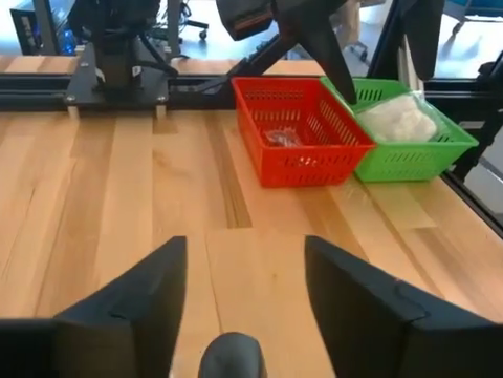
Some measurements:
so is the red basket located at 303,132 left of the tool tip or what no
Quick check: fingertips to the red basket located at 303,132, along the approach axis, how far? Use a full sentence. Along where the gripper points, the separation between its tips and the red basket located at 303,132 is 339 mm.
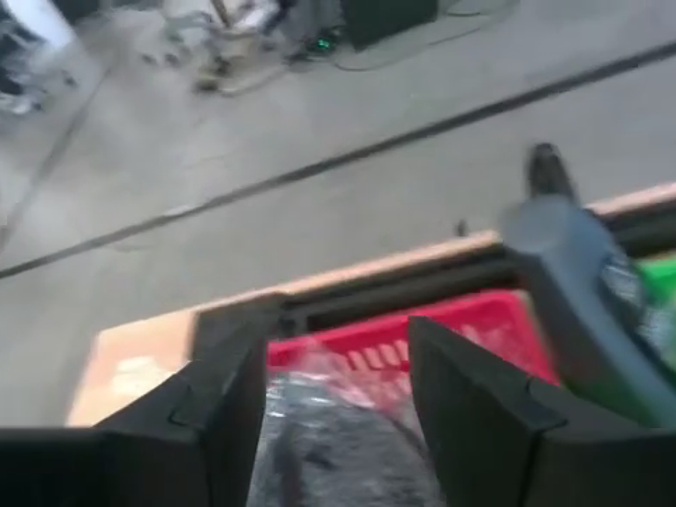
so is the small dark bottle left of the tool tip or what no
Quick check: fingertips to the small dark bottle, along the approach axis, how far? Use a full sentence. Along where the gripper points, the separation between its tips and the small dark bottle is 16 mm.
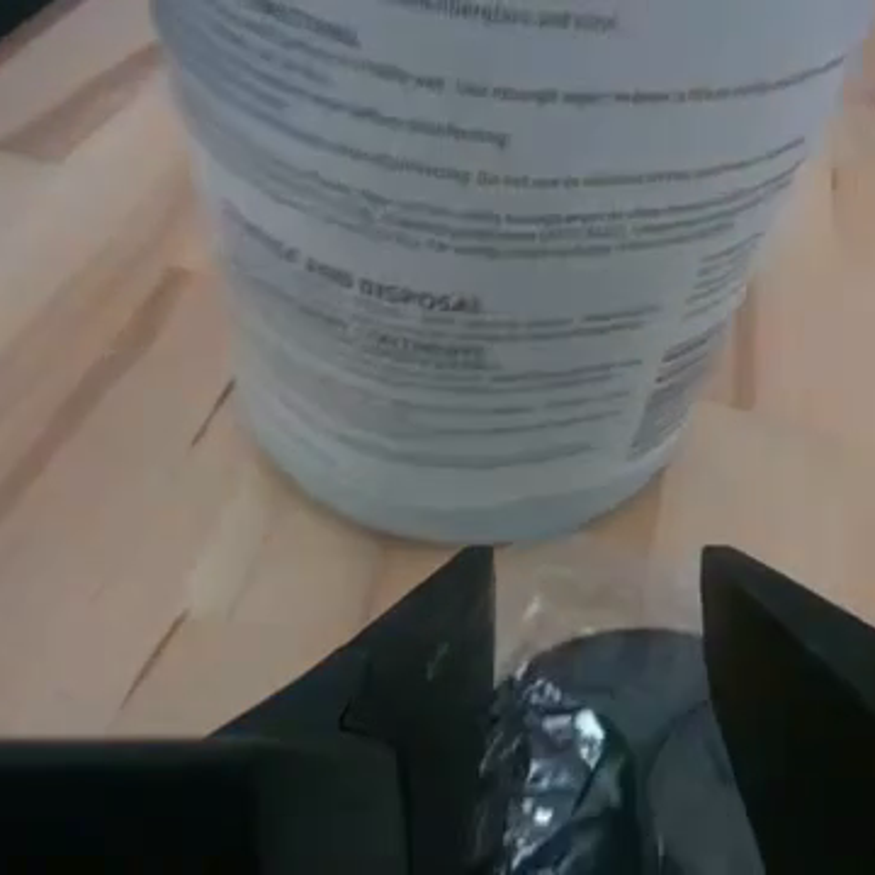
so is the canister located at 509,268 left of the tool tip or what yes
Quick check: fingertips to the canister located at 509,268, along the approach axis, how far? Use a full sentence. Along where the gripper points, the separation between its tips and the canister located at 509,268 is 9 mm.
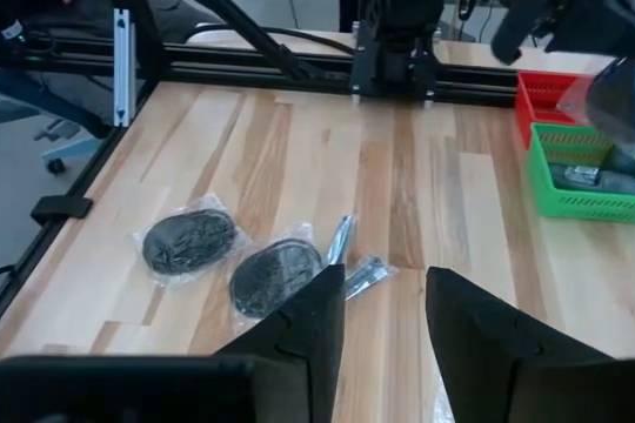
so is the green basket located at 608,178 left of the tool tip or what no
Quick check: fingertips to the green basket located at 608,178, along the approach axis, how far? Use a full sentence. Along where the gripper points, the separation between its tips and the green basket located at 608,178 is 326 mm.
